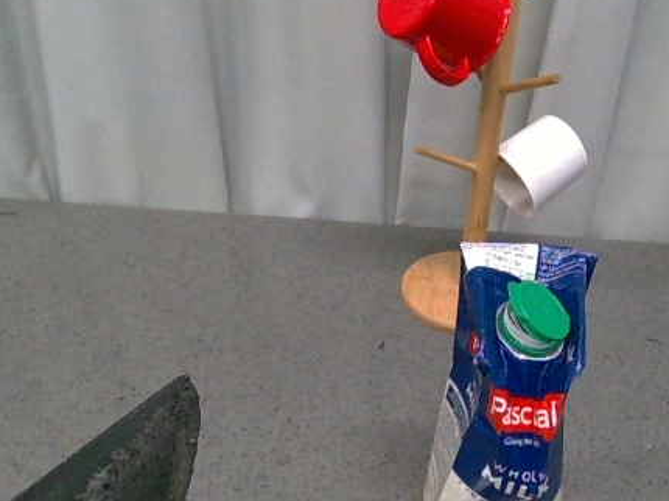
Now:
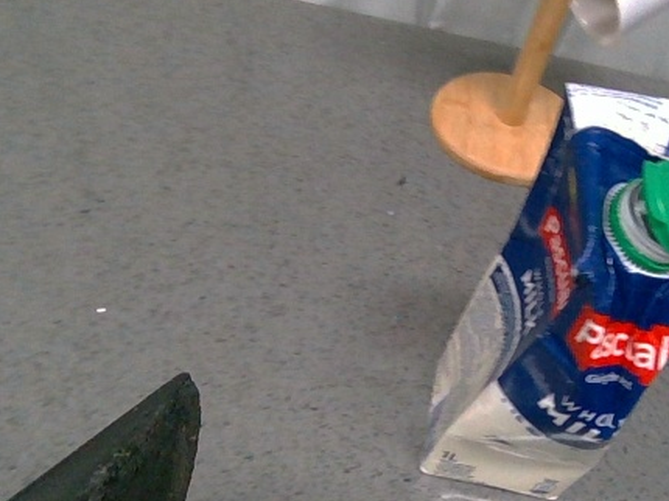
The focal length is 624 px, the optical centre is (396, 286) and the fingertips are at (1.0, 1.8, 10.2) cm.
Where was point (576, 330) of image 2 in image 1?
[489, 406]
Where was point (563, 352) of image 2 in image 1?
[487, 426]
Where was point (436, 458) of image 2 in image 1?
out of view
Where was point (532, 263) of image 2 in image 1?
[470, 376]
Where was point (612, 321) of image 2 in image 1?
[512, 395]
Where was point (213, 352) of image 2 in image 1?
[232, 500]
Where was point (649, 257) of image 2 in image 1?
[528, 346]
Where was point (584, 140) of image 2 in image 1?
[472, 276]
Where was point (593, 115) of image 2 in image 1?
[477, 260]
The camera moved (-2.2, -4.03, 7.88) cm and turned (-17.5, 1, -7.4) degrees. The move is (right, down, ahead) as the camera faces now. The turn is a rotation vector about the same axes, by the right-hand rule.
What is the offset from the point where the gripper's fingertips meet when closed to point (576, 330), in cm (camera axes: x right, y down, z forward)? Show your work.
Match in image 1: (489, 406)
Lens distortion: small
Without the rotation = (489, 406) rotated by (17.5, -1, 7.4) degrees = (473, 224)
Parallax in y = 224 − 330 = -106 px
Pixels from centre = 224 − 286 = -62 px
Depth = (focal length × move down − pixels from centre × move ahead) / parallax = (624 × (-4.03) − (-62) × 7.88) / (-106) = (-2514.72 − (-488.56)) / (-106) = -2026.16 / (-106) = 19.1 cm
Right of the camera = (x − centre x) × depth / focal length = (576 − 396) × 19.1 / 624 = 5.5 cm
Down from the camera = (y − centre y) × depth / focal length = (330 − 286) × 19.1 / 624 = 1.3 cm
Offset = (right, down, depth) − fingertips = (5.5, 1.3, 19.1) − (1.0, 1.8, 10.2) = (4.5, -0.5, 8.9) cm
Is that point where the fingertips would close? no
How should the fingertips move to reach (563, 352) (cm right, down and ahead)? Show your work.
Match in image 1: (487, 426)
Lens distortion: small
Without the rotation = (487, 426) rotated by (17.5, -1, 7.4) degrees = (468, 243)
Parallax in y = 243 − 352 = -109 px
Pixels from centre = 243 − 286 = -43 px
Depth = (focal length × move down − pixels from centre × move ahead) / parallax = (624 × (-4.03) − (-43) × 7.88) / (-109) = (-2514.72 − (-338.84)) / (-109) = -2175.88 / (-109) = 20.0 cm
Right of the camera = (x − centre x) × depth / focal length = (563 − 396) × 20.0 / 624 = 5.4 cm
Down from the camera = (y − centre y) × depth / focal length = (352 − 286) × 20.0 / 624 = 2.1 cm
Offset = (right, down, depth) − fingertips = (5.4, 2.1, 20.0) − (1.0, 1.8, 10.2) = (4.4, 0.3, 9.8) cm
Is that point where the fingertips would close? no
